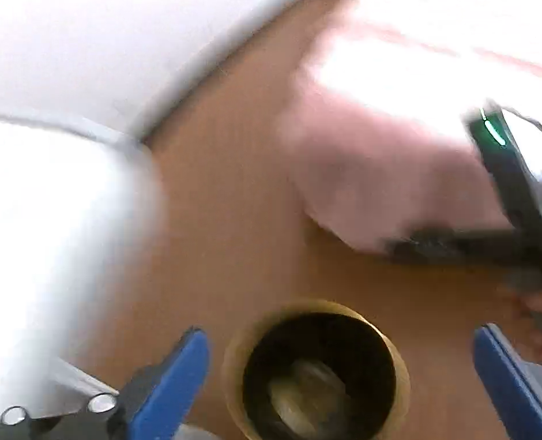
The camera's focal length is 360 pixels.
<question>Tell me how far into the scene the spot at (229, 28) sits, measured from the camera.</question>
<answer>Maybe 1.359 metres.</answer>
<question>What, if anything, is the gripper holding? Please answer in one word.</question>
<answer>Nothing</answer>
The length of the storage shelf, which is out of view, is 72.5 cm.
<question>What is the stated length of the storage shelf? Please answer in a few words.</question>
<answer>72.5 cm</answer>
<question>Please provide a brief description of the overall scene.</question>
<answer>The photograph is a blurred view of a brown surface, with blue gripper fingers at the lower left and lower right. A round, dark-centred container with a tan rim lies near the bottom, and a large whitish form occupies the left side. A pinkish area appears at the upper right, beside a black object at the right edge.</answer>
